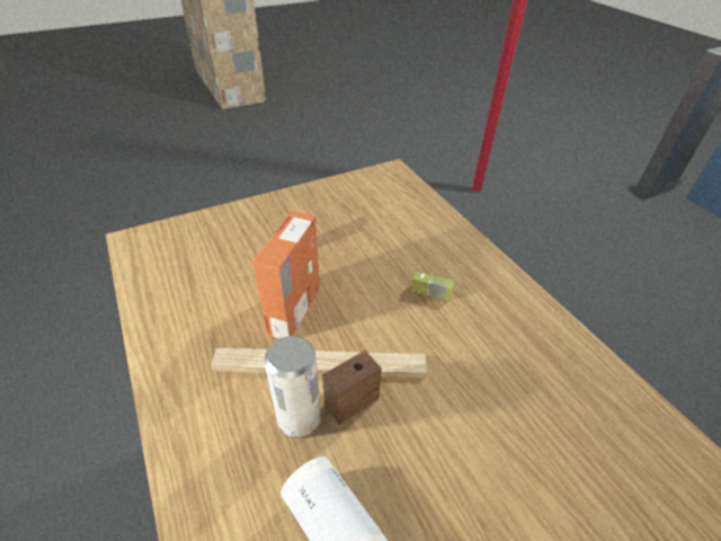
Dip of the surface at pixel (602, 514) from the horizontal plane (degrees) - 0 deg
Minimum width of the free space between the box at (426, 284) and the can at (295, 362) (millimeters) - 242 mm
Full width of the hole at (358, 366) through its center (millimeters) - 11 mm
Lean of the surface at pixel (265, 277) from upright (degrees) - 0 deg
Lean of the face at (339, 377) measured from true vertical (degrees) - 90 deg
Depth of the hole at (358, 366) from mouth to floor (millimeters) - 14 mm
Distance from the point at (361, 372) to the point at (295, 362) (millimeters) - 99 mm
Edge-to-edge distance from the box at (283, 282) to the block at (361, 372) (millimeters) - 113 mm
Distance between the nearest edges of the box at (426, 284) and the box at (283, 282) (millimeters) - 145 mm
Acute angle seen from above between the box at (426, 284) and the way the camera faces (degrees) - 73 deg
